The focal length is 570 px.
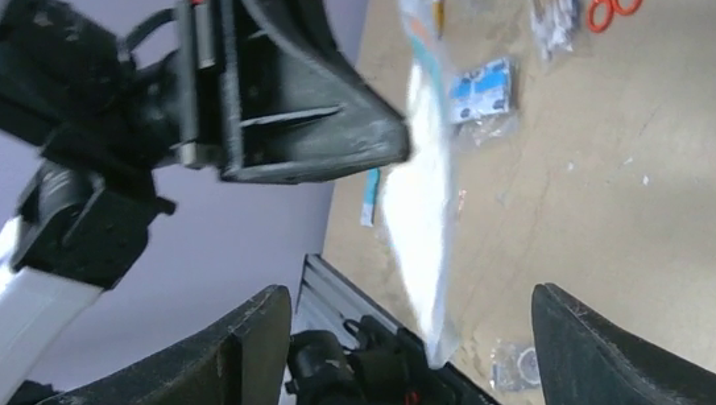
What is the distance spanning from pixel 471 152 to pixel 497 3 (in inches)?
5.71

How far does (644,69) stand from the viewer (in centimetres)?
40.8

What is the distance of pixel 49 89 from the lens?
29.3 cm

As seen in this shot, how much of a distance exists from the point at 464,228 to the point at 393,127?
14.29 inches

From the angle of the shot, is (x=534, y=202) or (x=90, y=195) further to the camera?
(x=534, y=202)

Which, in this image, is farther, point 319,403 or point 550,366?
point 319,403

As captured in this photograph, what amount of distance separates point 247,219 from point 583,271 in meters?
0.51

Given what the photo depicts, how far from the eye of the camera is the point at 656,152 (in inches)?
15.47

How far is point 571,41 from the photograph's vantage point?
0.47 meters

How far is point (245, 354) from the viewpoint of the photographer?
10.8 cm

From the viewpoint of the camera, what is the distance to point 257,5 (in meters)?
0.26

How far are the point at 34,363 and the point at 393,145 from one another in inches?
12.37

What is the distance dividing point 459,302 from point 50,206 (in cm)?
37.4

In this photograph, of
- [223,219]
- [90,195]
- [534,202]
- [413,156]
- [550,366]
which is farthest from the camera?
[223,219]

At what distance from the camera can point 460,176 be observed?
584 mm

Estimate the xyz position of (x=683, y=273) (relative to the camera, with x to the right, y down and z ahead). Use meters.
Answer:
(0.222, 0.048, 0.366)

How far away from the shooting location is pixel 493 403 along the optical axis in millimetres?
520

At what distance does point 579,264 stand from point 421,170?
0.30m

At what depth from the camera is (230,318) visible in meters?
0.12

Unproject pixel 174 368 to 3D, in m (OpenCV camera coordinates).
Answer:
(-0.028, 0.026, 0.091)

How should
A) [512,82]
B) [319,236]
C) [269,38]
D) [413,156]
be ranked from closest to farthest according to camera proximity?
[413,156] → [269,38] → [512,82] → [319,236]

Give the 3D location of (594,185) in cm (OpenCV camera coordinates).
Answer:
(18.7, -1.4, 43.7)

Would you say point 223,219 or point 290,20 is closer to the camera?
point 290,20
